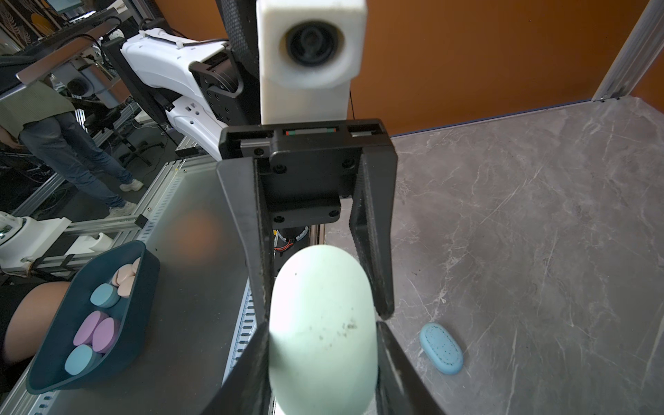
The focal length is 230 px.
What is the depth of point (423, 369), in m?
0.316
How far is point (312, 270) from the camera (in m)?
0.090
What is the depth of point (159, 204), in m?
0.689
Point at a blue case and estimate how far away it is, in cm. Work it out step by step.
Position in the image: (441, 348)
Opposite edges: (429, 358), (453, 339)
Apparent size = sqrt((453 - 429)^2 + (358 - 339)^2) = 31 px
Physical size ≈ 4.0 cm
Distance from the camera = focal length * physical size / apparent size = 230 * 4.0 / 31 = 29.7 cm
